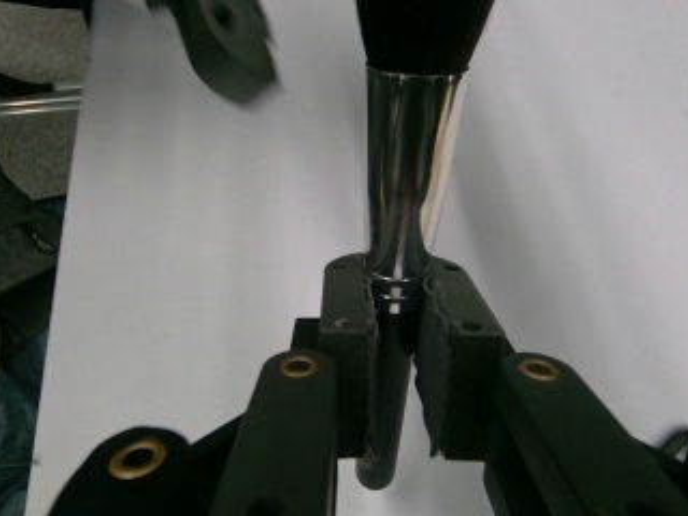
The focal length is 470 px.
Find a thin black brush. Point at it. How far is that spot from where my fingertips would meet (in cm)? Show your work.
Where the fingertips would meet: at (380, 285), depth ≈ 11.2 cm
Thin black brush: at (422, 33), depth ≈ 6.2 cm
Ahead = object depth - fingertip depth = 6.2 - 11.2 = -5.0 cm
Right of the fingertips ≈ 0.2 cm
Down from the fingertips ≈ -3.6 cm
Straight-line distance = sqrt(ahead^2 + right^2 + down^2) = sqrt((-5.0)^2 + 0.2^2 + (-3.6)^2) = 6.2 cm
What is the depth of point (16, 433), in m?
0.253
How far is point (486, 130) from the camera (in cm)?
23.4
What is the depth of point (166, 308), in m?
0.188
